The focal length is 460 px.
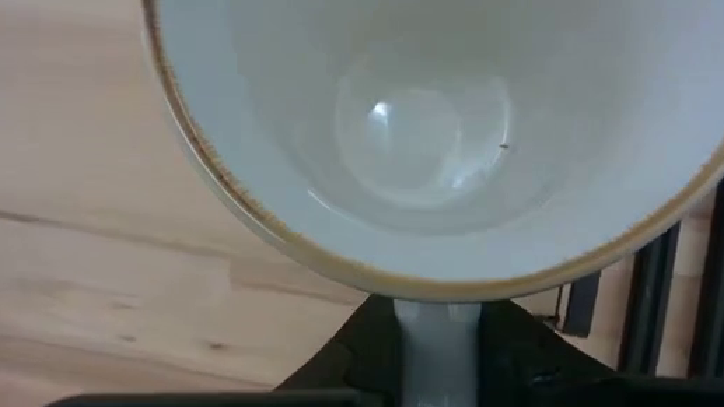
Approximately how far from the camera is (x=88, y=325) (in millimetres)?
389

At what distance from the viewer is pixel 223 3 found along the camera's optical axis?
0.278 ft

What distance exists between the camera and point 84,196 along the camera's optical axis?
39.5cm

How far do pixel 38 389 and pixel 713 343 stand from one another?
1.807ft

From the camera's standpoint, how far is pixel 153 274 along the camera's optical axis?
38.7cm

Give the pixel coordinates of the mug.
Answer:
(467,111)

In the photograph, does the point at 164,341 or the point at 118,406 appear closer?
the point at 118,406

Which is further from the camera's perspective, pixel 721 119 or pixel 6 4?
pixel 6 4

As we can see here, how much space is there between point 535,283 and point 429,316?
0.021 m

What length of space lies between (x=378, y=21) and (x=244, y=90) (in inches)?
1.58

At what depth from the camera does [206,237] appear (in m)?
0.386

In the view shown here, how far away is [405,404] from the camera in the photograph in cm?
8.5

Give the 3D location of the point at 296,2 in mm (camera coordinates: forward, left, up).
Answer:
(98, 14, 43)

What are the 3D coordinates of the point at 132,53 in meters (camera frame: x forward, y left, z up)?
(0.247, 0.122, 0.079)

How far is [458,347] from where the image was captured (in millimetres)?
81

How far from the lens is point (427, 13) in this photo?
10.9cm

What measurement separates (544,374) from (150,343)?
15.50 inches

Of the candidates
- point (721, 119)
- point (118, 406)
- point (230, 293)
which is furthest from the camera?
point (230, 293)
